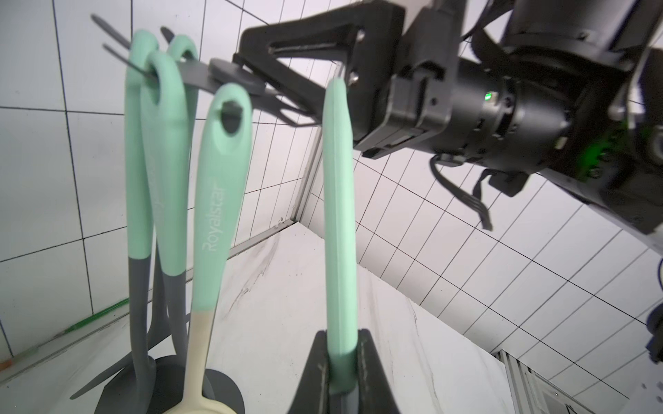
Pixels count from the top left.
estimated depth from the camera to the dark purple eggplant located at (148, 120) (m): No dark purple eggplant visible.
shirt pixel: Not in view.
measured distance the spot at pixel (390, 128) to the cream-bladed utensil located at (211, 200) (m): 0.09
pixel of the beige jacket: Not in frame.
